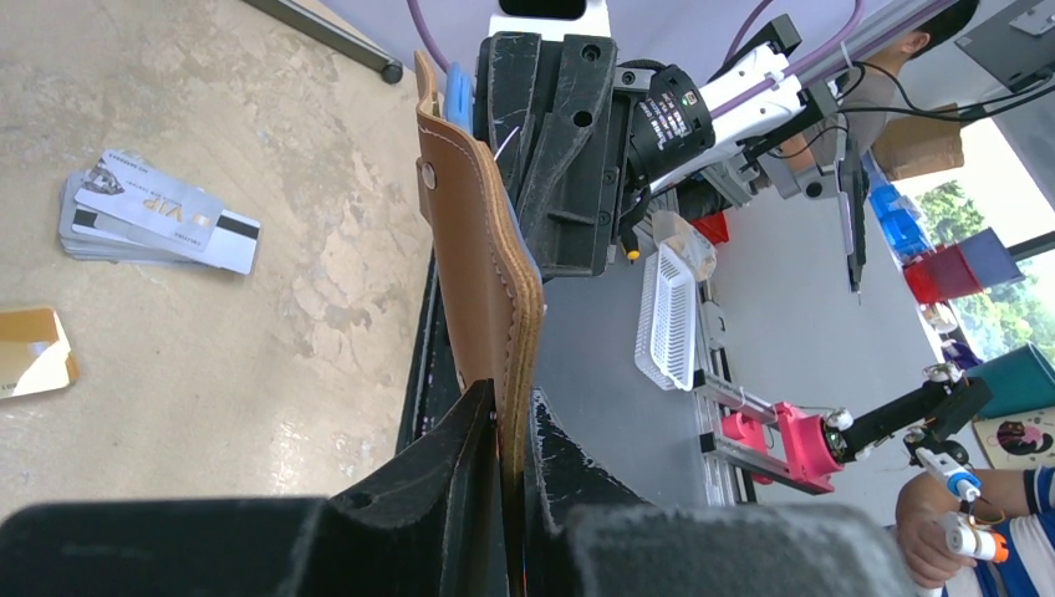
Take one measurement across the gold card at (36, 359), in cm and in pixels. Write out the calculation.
True size ≈ 5.6 cm
Edge pixels: (31, 308), (40, 393)
Size in pixels = √((40 - 31)² + (393 - 308)²) = 85 px
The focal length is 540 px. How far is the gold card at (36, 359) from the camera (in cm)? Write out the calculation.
Depth = focal length · true size / size in pixels = 540 · 5.6 / 85 = 35.6 cm
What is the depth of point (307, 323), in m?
0.481
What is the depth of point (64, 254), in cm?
37.1
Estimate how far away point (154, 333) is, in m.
0.391
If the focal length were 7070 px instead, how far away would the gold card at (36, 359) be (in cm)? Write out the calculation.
Depth = focal length · true size / size in pixels = 7070 · 5.6 / 85 = 465.8 cm
